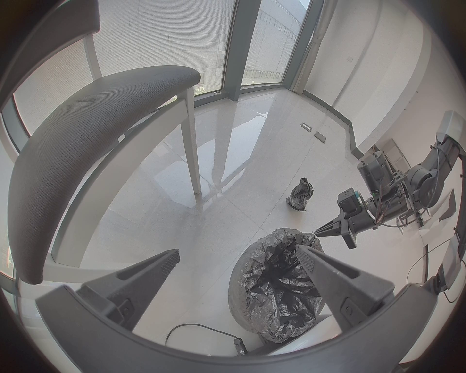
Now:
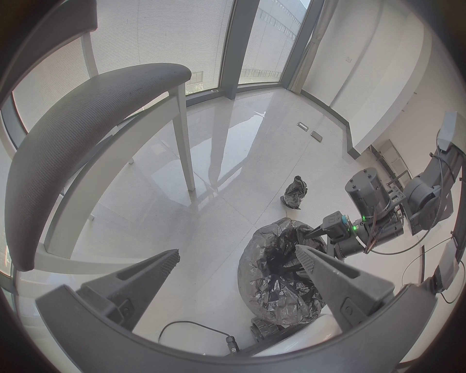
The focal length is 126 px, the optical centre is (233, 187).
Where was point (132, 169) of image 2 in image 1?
[136, 171]
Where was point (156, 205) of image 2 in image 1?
[162, 208]
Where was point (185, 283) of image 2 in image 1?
[192, 286]
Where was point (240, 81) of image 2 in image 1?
[243, 83]
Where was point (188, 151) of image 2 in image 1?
[195, 154]
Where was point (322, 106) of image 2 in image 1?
[325, 106]
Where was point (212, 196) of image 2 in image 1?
[216, 197]
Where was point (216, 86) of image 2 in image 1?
[219, 88]
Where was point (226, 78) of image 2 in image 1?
[229, 79]
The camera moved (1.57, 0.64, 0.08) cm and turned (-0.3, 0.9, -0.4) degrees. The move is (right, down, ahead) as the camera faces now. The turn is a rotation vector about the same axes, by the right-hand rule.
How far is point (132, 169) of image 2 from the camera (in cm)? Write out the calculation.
In image 1: (136, 171)
Lens distortion: too large to triangulate
Depth by eye ≈ 50.9 cm
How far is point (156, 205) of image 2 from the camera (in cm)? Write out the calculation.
In image 1: (162, 208)
Lens distortion: too large to triangulate
Depth by eye ≈ 46.2 cm
